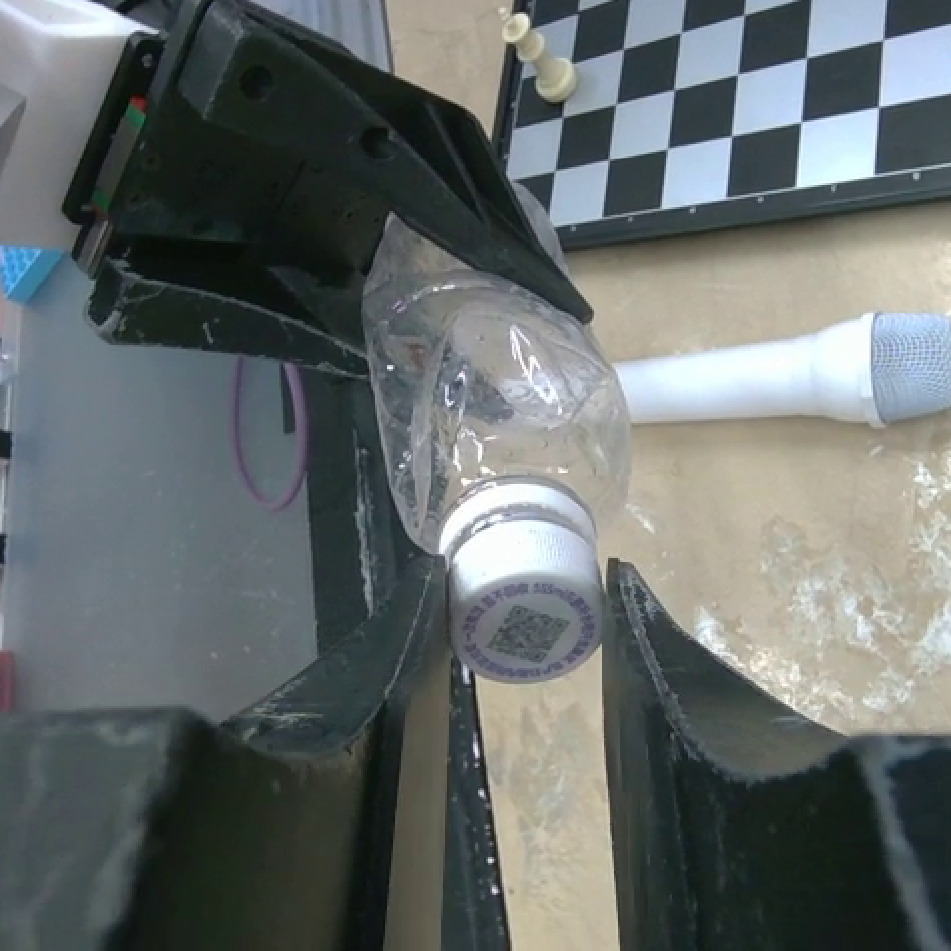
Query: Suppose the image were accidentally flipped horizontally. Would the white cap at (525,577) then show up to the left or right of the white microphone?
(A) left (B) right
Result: (B) right
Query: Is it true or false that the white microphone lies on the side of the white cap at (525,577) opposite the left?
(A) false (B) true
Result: (B) true
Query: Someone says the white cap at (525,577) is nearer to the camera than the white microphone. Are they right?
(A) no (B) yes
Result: (B) yes
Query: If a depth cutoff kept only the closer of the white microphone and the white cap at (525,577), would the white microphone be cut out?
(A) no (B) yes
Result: (B) yes
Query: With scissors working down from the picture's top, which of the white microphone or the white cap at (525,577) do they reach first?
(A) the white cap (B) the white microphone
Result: (B) the white microphone
